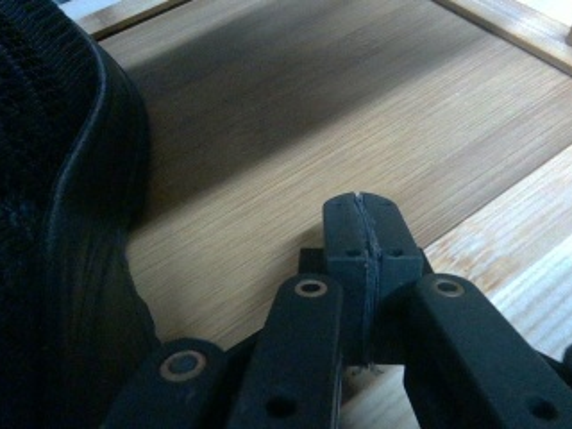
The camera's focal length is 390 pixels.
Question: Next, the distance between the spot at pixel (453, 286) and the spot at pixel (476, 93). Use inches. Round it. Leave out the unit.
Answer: 4

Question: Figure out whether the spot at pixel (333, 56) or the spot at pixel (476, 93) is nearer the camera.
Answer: spot at pixel (476, 93)

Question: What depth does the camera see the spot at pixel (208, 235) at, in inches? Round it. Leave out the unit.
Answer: 5

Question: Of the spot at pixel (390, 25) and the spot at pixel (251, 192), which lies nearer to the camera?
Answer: spot at pixel (251, 192)

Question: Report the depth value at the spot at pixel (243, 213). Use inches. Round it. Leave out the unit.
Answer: 5

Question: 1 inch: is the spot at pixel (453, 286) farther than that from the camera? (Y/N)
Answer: Y

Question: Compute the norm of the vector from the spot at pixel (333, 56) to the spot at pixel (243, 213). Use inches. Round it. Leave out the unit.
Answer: 3

